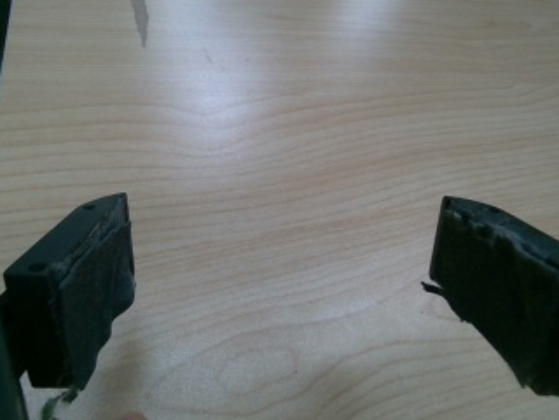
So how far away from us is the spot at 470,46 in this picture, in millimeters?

306 millimeters

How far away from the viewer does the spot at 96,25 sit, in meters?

0.214 meters

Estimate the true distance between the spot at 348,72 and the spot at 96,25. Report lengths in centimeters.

15.4 centimeters

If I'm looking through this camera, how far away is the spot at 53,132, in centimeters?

15.3 centimeters

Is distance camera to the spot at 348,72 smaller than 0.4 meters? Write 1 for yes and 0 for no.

1

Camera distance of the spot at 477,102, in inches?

9.8 inches

